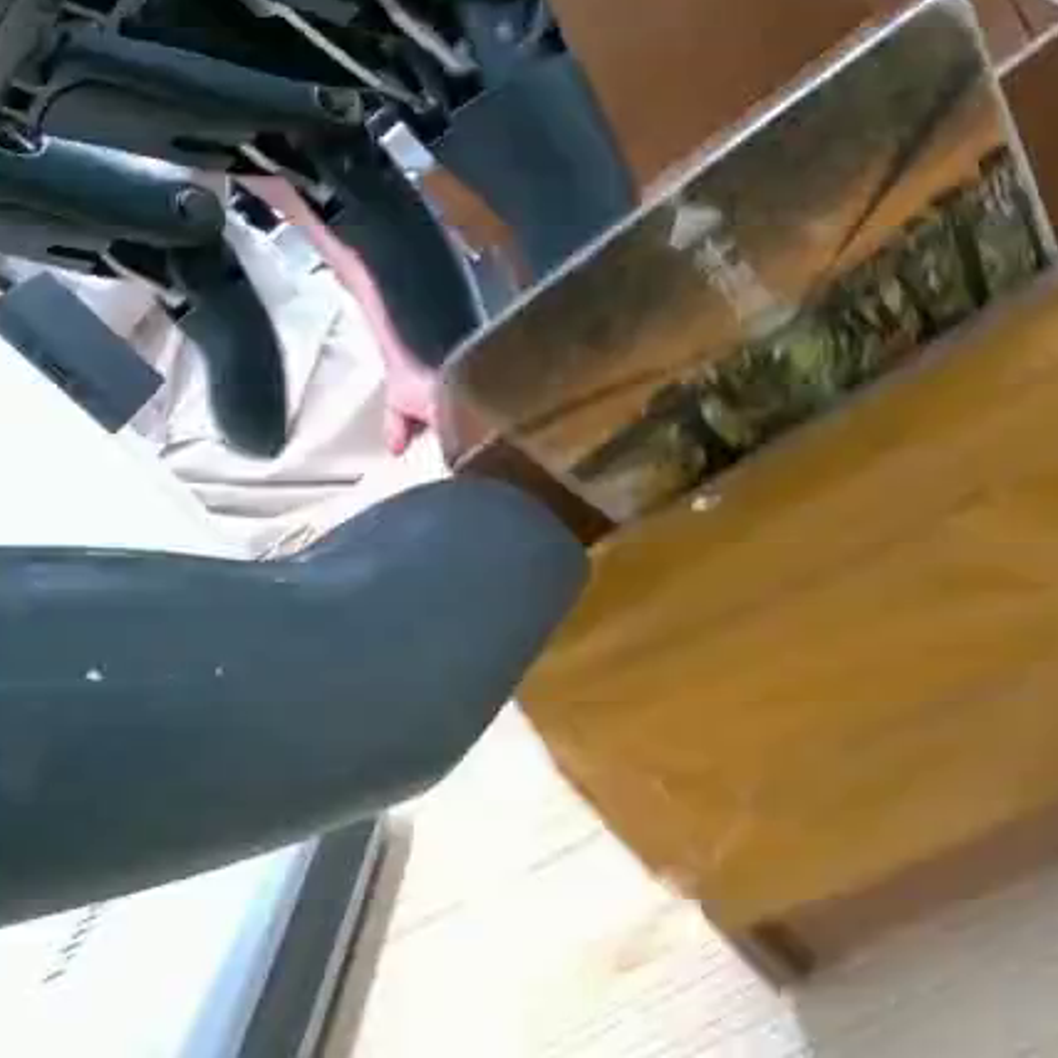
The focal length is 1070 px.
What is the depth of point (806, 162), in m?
0.099
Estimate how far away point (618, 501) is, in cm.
12.4
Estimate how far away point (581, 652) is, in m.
0.132
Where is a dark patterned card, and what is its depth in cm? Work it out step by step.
Pixel: (846, 226)
Edges: (510, 440), (1006, 120)
Apparent size = √((1006 - 510)² + (440 - 120)²) = 590 px
Physical size ≈ 5.7 cm
Distance = focal length × physical size / apparent size = 1070 × 5.7 / 590 = 10.3 cm
